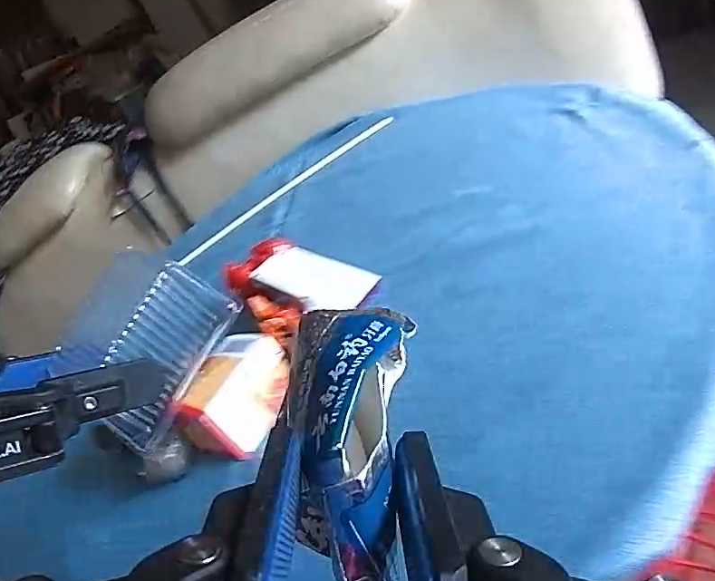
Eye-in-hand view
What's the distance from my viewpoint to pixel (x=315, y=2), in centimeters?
approx. 82.0 cm
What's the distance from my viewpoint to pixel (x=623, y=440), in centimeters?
approx. 24.3 cm
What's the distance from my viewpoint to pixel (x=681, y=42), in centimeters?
approx. 207.8 cm
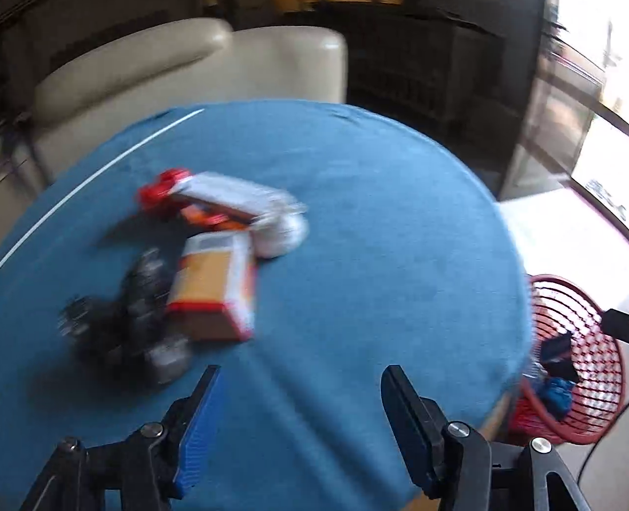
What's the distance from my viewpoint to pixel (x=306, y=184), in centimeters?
approx. 38.5 cm
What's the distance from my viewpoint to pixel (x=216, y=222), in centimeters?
approx. 29.9 cm
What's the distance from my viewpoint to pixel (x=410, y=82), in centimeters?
approx. 175.2 cm
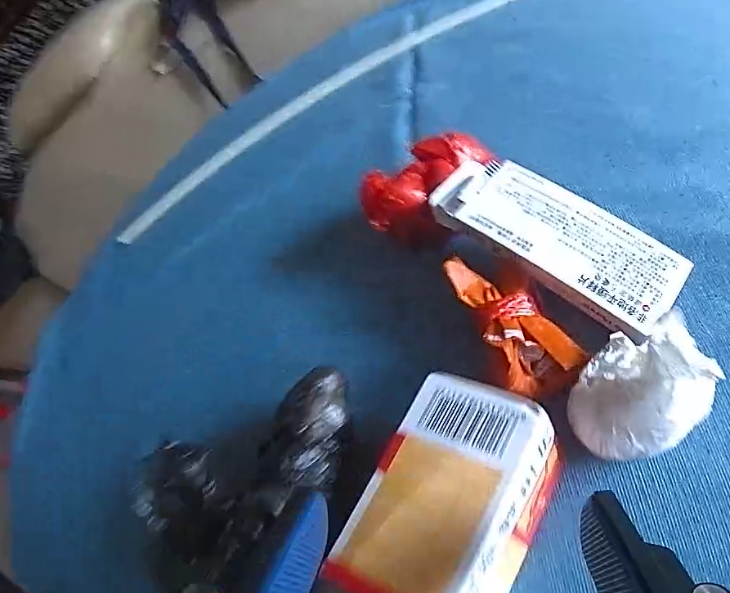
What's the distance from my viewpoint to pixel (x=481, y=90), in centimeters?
approx. 37.2 cm
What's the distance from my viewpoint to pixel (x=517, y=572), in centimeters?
approx. 16.0 cm
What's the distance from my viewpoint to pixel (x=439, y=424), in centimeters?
approx. 16.1 cm
